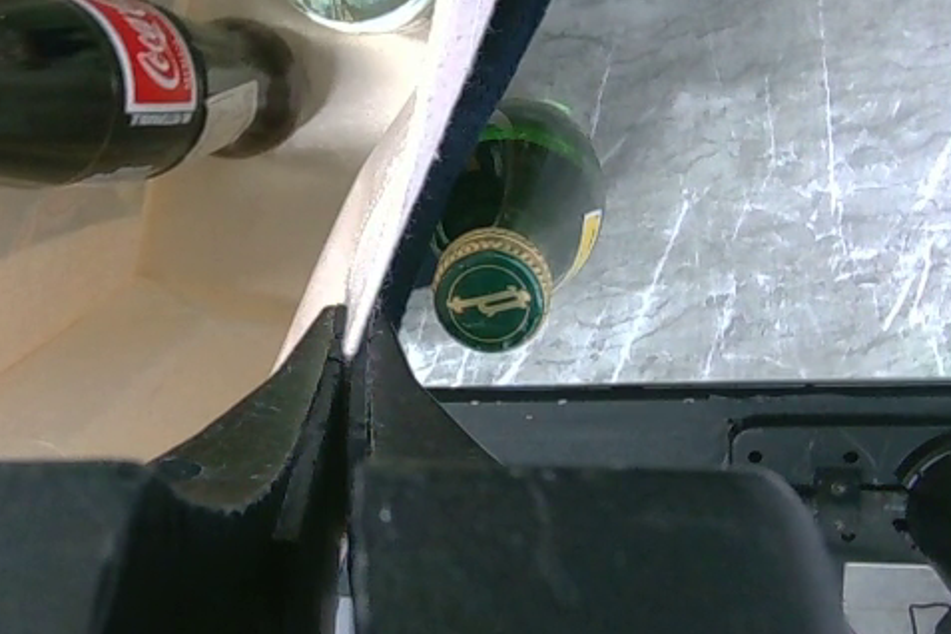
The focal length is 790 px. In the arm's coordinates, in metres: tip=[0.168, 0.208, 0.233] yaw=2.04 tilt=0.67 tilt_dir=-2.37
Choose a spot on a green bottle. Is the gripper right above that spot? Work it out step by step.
Green bottle: pixel (523, 200)
Where the gripper would land: (487, 158)
Offset right in the picture: about 0.025 m
Offset up in the picture: about 0.007 m, after correcting for the viewing angle (in raw pixels, the point is below the landing spot)
Picture right, in the arm's axes = (cos(yaw), sin(yaw)) = (cos(2.04), sin(2.04)) = (-0.452, 0.892)
Picture up, in the arm's axes = (-sin(yaw), cos(yaw)) = (-0.892, -0.452)
Move = offset right * picture right + offset up * picture up = 0.025 * (-0.452, 0.892) + 0.007 * (-0.892, -0.452) = (-0.018, 0.019) m
Target = tip + move = (0.168, 0.208) + (-0.018, 0.019) = (0.150, 0.227) m
Length of the move = sqrt((-0.018)^2 + 0.019^2) = 0.026 m
Lined up (within 0.02 m)? 0.026 >= 0.02, so no
